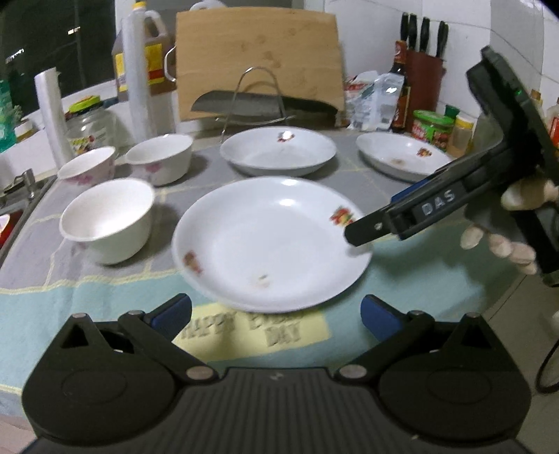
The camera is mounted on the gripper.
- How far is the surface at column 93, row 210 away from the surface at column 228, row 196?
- That's roughly 163 mm.
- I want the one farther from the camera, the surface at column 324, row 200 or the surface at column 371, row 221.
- the surface at column 324, row 200
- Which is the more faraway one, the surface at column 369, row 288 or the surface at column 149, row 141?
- The farther one is the surface at column 149, row 141.
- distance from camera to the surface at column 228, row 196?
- 285 mm, roughly.
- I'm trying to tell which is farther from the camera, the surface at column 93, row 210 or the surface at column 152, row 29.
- The surface at column 152, row 29 is further.
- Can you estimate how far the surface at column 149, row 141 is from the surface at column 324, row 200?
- They're about 299 mm apart.
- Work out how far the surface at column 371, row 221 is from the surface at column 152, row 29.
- Just about 592 mm.
